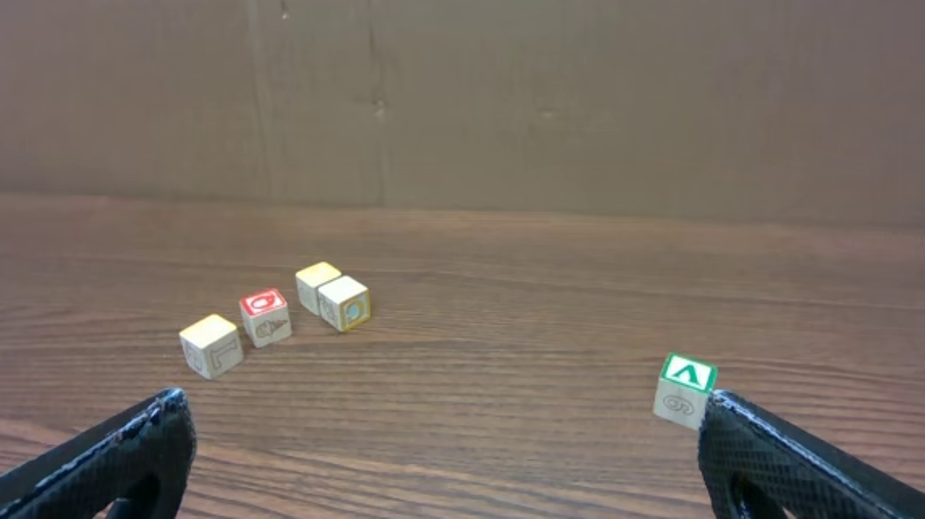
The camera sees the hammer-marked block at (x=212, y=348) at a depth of 37.0 centimeters.
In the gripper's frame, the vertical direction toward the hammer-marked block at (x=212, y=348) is down.
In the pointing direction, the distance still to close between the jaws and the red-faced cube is 27.0 centimeters.
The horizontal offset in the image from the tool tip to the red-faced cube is 14.2 centimeters left.
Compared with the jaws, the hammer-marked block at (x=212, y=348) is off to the left.
